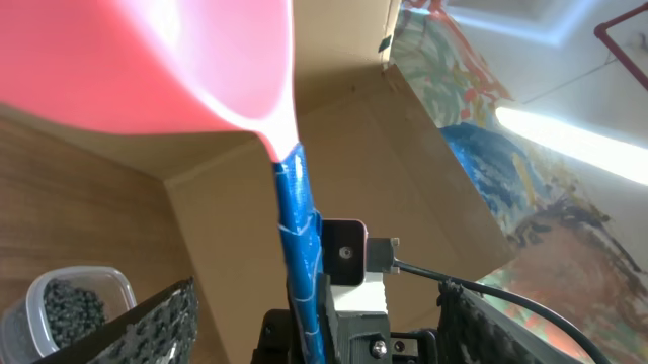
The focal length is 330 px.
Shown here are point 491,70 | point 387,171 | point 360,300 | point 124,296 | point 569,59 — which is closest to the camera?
point 360,300

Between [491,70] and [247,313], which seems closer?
[247,313]

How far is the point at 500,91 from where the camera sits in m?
2.654

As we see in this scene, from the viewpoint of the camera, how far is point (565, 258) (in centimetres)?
230.9

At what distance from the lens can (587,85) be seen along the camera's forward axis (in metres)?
2.184

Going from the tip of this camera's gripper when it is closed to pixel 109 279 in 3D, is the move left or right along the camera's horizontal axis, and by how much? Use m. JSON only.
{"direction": "left", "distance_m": 0.325}

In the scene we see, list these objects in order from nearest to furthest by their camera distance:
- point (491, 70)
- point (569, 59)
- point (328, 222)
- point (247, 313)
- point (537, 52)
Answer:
point (328, 222) → point (247, 313) → point (569, 59) → point (537, 52) → point (491, 70)

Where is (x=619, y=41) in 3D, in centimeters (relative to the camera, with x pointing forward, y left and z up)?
(191.0, -172.9, 83.0)

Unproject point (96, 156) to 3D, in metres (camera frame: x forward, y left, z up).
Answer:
(0.715, 0.501, 0.059)

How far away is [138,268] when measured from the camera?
67.3cm

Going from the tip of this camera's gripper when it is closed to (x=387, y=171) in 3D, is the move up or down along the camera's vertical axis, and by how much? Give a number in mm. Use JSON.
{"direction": "up", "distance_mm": 68}

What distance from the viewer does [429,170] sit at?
0.955 meters

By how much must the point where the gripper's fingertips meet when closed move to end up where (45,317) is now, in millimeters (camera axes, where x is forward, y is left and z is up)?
(262, 307, -115)

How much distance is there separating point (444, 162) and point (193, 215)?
2.466ft

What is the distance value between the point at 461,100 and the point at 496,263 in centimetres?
209.6

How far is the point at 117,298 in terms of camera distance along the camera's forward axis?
19.80 inches

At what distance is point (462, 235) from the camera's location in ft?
2.973

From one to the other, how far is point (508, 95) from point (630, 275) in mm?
1535

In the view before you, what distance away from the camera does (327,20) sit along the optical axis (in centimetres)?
74.4

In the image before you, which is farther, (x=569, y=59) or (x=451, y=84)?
(x=451, y=84)

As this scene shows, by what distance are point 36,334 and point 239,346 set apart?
1.921 ft

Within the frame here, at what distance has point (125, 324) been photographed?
2.58 inches

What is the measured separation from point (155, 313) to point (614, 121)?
2.814 meters

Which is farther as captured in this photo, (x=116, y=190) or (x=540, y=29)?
(x=540, y=29)

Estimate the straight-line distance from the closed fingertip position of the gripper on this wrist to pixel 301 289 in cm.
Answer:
1.4

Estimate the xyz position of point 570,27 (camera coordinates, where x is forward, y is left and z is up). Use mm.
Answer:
(2231, -1689, 1069)

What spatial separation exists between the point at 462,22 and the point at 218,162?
2.818m
